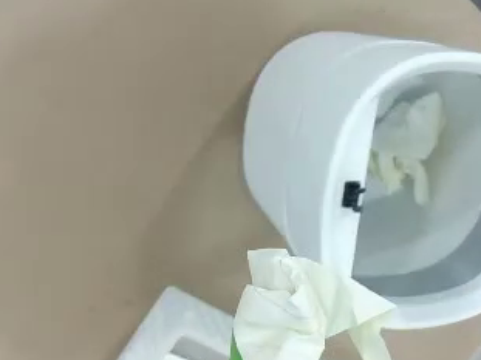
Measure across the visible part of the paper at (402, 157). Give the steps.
Actual size ~ 5.8 cm
Opposite edges: (396, 190), (414, 102)
Apparent size = sqrt((414 - 396)**2 + (190 - 102)**2) = 90 px
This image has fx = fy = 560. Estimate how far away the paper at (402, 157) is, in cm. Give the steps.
Distance = focal length * actual size / apparent size = 560 * 5.8 / 90 = 36.1 cm
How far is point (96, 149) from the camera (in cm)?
32.2
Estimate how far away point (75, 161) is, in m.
0.320
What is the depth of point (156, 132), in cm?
33.0
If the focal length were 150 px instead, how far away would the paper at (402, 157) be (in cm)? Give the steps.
Distance = focal length * actual size / apparent size = 150 * 5.8 / 90 = 9.7 cm
